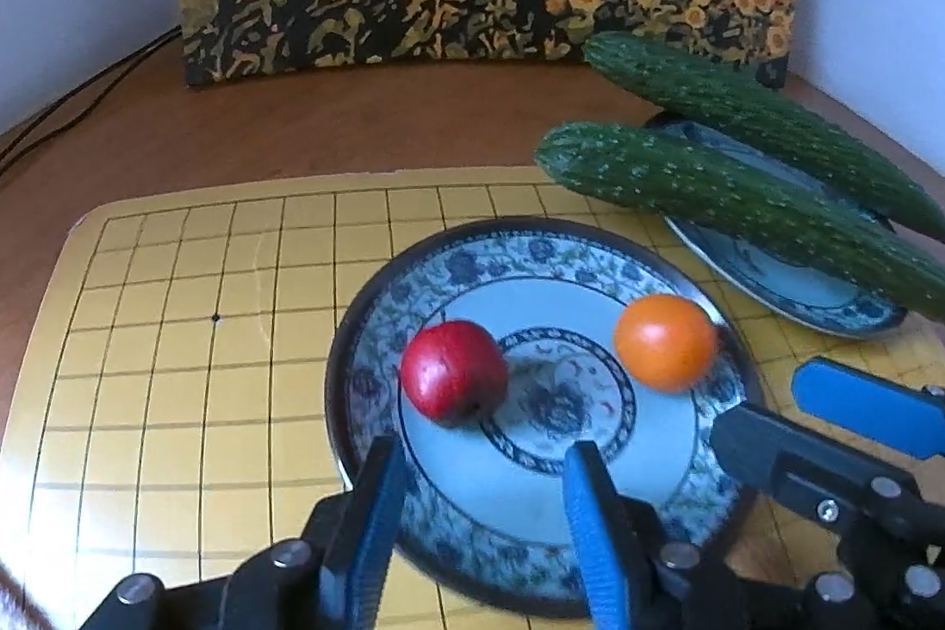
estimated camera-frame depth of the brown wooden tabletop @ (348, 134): 0.267 metres
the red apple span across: 0.030 metres
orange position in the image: (664, 341)
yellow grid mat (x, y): (176, 333)
